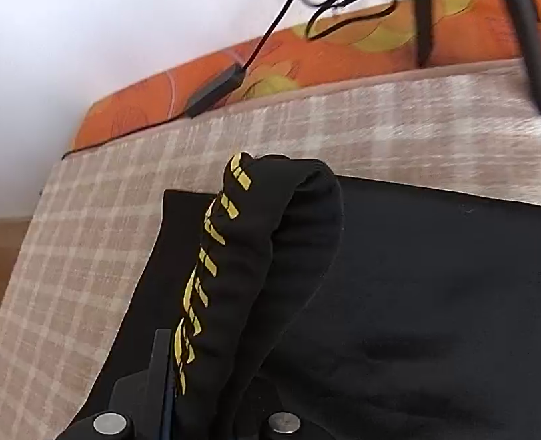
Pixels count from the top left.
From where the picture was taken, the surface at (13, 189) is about 93.4 centimeters away.
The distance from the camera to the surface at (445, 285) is 17.0 centimeters.
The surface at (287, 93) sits 29.4 centimeters from the camera.
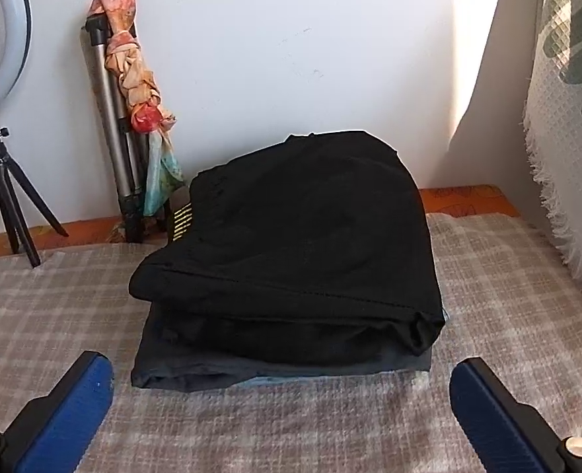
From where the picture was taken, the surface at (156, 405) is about 31.4 centimeters away.
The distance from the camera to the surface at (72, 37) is 43.7 centimeters.
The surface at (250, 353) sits 28.0 centimeters from the camera.
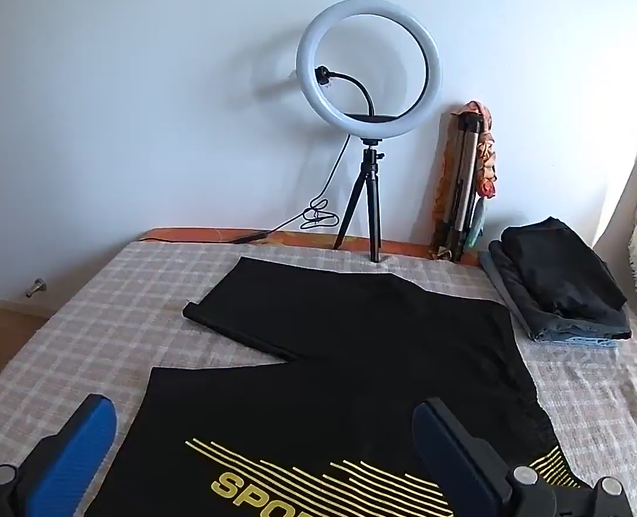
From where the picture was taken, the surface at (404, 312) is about 50.5 centimeters away.
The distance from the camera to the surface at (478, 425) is 33.7 centimeters.
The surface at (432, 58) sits 52.4 centimeters from the camera.
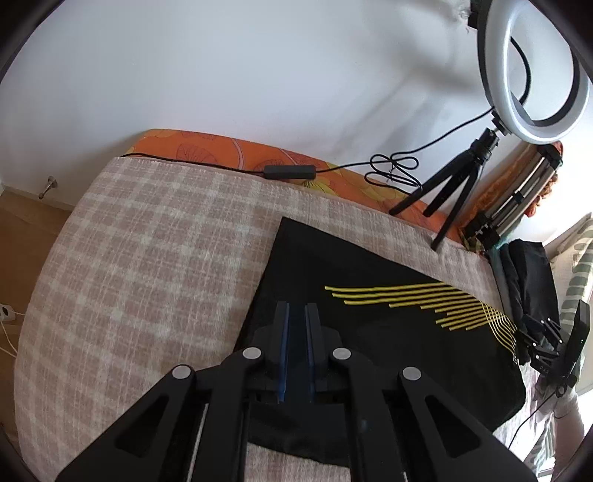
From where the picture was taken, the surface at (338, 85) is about 23.9 centimeters away.
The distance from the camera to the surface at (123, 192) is 20.3 centimeters.
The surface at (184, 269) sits 18.6 centimeters from the camera.
